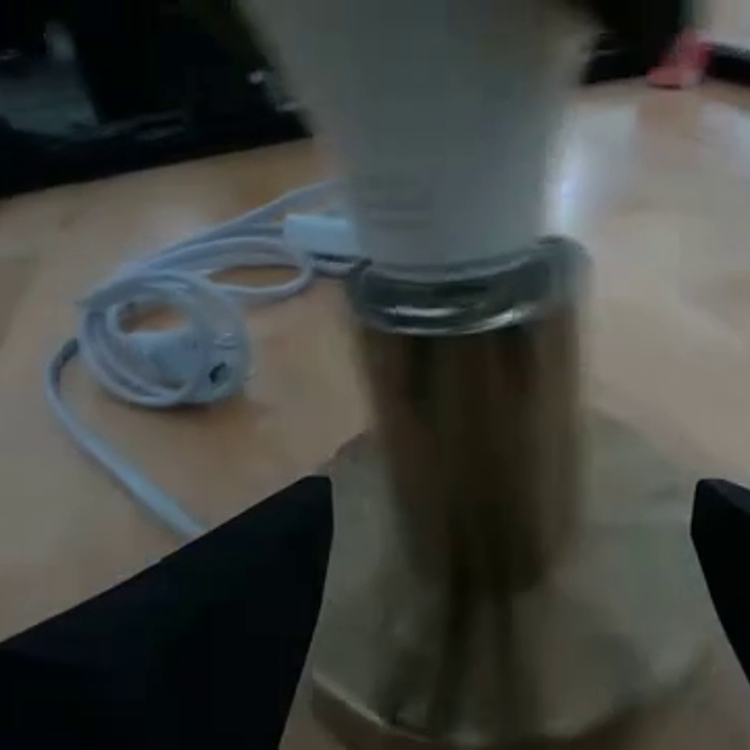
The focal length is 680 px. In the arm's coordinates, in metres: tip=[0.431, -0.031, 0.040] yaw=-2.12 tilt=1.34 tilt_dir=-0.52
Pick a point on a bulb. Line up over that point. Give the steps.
Bulb: pixel (430, 80)
Spot straight below the gripper: (530, 663)
Error right in the picture ≈ -0.006 m
Error up in the picture ≈ 0.017 m
Picture right, in the arm's axes = (cos(yaw), sin(yaw)) = (cos(-2.12), sin(-2.12)) = (-0.522, -0.853)
Picture up, in the arm's axes = (-sin(yaw), cos(yaw)) = (0.853, -0.522)
Move = error right * picture right + error up * picture up = -0.006 * (-0.522, -0.853) + 0.017 * (0.853, -0.522) = (0.018, -0.004) m
New position = tip + move = (0.431, -0.031) + (0.018, -0.004) = (0.449, -0.035) m
Length of the move = sqrt(0.018^2 + (-0.004)^2) = 0.018 m
Lined up before the move (within 0.02 m)? 0.018 < 0.02, so yes
